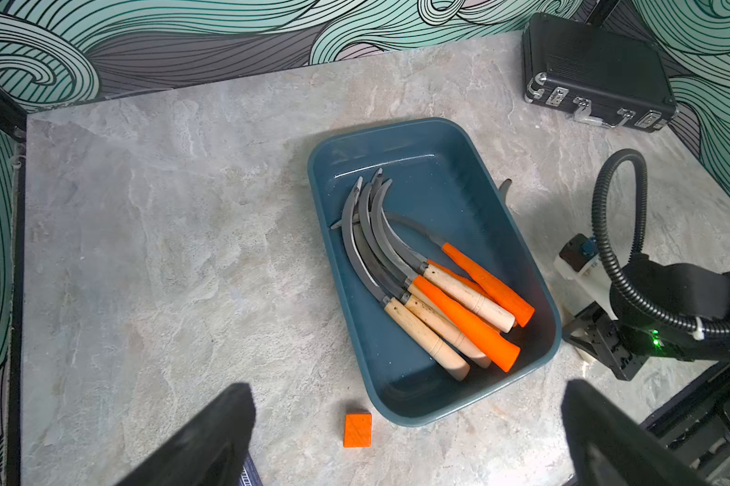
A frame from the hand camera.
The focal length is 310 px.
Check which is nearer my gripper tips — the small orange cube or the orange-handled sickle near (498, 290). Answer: The small orange cube.
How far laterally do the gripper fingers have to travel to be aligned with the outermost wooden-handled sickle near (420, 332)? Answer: Right by 16 millimeters.
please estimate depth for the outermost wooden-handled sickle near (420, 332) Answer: 408 millimeters.
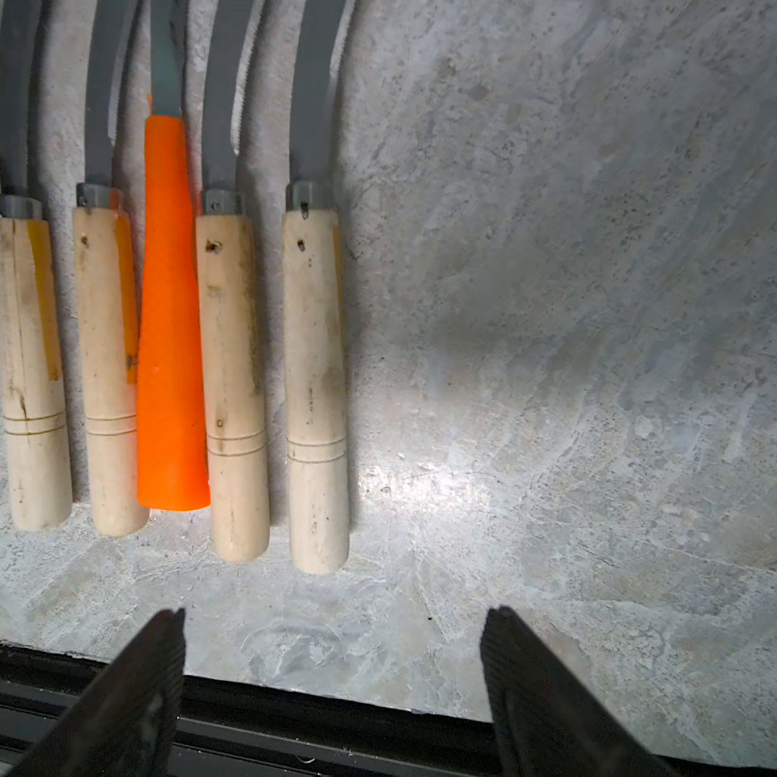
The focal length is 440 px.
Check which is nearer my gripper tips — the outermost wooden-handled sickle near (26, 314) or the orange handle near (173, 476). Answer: The orange handle.
